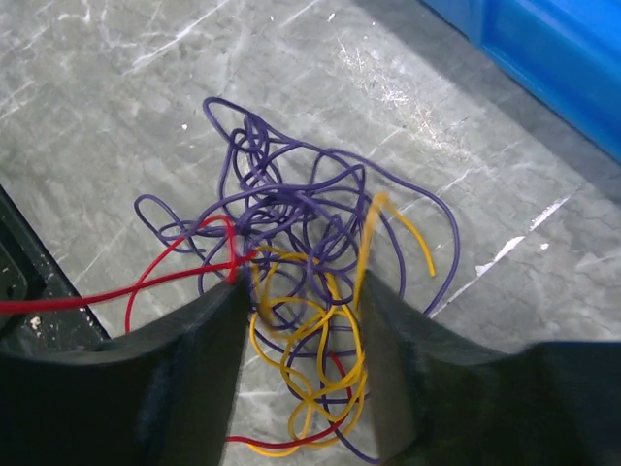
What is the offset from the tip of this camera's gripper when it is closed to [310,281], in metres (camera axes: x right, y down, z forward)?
(0.002, 0.003, 0.019)

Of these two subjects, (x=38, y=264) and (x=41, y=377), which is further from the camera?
(x=38, y=264)

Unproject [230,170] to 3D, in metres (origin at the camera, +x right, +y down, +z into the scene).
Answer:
(-0.043, -0.030, 0.188)

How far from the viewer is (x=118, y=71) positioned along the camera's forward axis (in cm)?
20.9

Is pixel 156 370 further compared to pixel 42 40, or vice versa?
pixel 42 40

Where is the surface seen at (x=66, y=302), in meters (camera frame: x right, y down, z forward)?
(-0.147, 0.042, 0.220)

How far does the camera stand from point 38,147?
0.750ft

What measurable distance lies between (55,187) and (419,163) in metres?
0.209

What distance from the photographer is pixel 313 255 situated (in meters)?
0.169

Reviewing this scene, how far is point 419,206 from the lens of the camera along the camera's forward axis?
16.1 centimetres

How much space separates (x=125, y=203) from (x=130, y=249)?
0.025 m

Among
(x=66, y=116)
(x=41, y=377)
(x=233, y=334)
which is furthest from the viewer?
(x=66, y=116)

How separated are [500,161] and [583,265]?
0.050m

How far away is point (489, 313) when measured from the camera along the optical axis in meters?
0.153

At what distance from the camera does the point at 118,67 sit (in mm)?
209

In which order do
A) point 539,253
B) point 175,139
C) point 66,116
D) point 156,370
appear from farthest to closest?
point 66,116 → point 175,139 → point 539,253 → point 156,370

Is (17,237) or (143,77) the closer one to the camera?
(143,77)

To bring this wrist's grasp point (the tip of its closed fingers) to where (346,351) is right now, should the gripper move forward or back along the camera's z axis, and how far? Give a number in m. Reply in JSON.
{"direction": "forward", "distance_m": 0.022}

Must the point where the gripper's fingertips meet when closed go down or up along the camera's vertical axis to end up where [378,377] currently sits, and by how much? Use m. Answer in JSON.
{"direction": "down", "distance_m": 0.019}

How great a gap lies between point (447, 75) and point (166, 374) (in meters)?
0.150

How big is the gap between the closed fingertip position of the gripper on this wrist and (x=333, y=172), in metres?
0.052

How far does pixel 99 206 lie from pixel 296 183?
0.393 ft

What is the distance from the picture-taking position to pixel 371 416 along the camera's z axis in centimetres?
16.9

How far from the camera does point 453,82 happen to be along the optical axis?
15.6 cm

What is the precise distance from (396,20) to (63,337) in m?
0.247

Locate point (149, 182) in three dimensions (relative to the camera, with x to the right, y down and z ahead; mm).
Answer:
(-90, -26, 204)

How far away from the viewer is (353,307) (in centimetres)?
16.9
